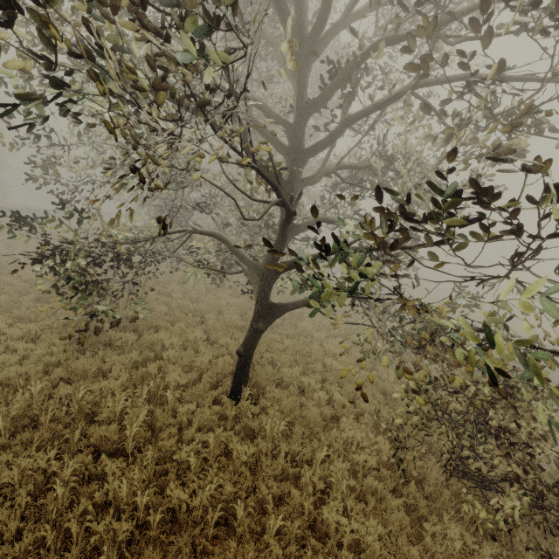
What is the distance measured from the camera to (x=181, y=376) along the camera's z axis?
24.5ft

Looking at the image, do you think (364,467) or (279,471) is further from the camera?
(364,467)

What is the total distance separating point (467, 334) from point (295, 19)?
6635 mm

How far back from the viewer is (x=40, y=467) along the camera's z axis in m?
4.32

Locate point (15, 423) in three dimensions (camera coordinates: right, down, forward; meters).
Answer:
(-4.79, 2.60, 5.07)

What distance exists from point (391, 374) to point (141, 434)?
8043mm

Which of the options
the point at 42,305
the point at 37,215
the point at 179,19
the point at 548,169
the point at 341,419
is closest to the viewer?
the point at 548,169

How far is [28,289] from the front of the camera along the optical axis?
34.7 ft

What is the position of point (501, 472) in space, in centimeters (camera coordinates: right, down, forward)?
(361, 313, 454)

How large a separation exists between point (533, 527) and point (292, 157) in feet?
28.2

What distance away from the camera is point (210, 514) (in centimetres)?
409

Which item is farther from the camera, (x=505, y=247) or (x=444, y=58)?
(x=505, y=247)

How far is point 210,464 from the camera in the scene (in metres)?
5.36

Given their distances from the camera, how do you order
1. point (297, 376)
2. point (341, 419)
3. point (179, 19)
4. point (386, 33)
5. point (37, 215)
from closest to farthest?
1. point (179, 19)
2. point (386, 33)
3. point (341, 419)
4. point (297, 376)
5. point (37, 215)

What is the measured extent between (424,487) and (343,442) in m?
1.80

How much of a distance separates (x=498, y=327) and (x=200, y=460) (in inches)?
201

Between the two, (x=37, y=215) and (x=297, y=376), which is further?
(x=37, y=215)

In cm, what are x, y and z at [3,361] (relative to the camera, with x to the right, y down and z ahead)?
(-666, 197, 673)

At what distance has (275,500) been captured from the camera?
492 cm

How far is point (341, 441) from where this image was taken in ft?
20.8

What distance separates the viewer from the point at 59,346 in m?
7.86

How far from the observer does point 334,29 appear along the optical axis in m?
5.76
